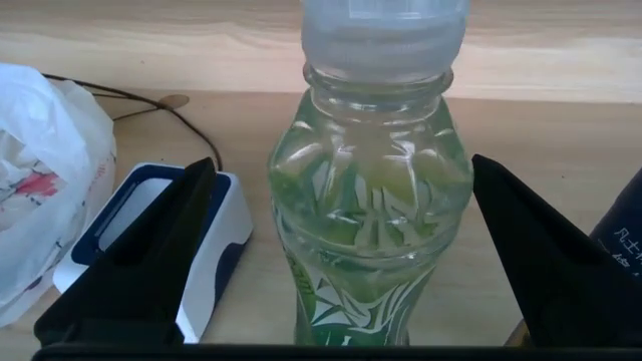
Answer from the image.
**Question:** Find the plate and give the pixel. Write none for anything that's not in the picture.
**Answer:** none

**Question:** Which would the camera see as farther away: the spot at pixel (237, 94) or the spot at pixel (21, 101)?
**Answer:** The spot at pixel (237, 94), it's more distant.

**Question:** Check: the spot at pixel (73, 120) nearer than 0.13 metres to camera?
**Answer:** no

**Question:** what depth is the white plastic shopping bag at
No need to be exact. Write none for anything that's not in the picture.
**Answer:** Roughly 0.35 metres from the viewpoint.

